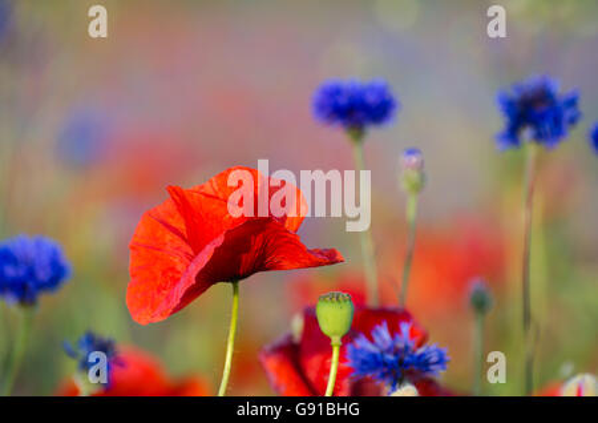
How wide must the gripper open to fit around the green poppy seed pod at pixel (335,315)? ~0.4 in.
Whats the length of the blue cornflower at pixel (394,357) ~1.3 in.
Give an estimate of the overall length of the green poppy seed pod at pixel (335,315). ~0.6 in.
The blue cornflower at pixel (394,357) is how far from the camera? ~16.0 in.
